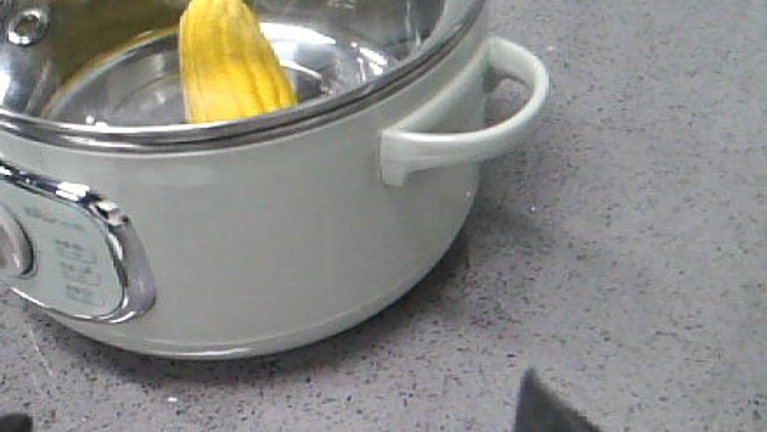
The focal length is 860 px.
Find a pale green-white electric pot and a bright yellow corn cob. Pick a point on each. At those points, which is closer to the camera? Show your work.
Pale green-white electric pot: pixel (229, 226), depth ≈ 30.5 cm
Bright yellow corn cob: pixel (229, 58), depth ≈ 38.8 cm
Compare the depths: 30.5 < 38.8
Closer: pale green-white electric pot
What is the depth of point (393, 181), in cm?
31.2
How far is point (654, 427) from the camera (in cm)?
34.6
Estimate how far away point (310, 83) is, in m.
0.451
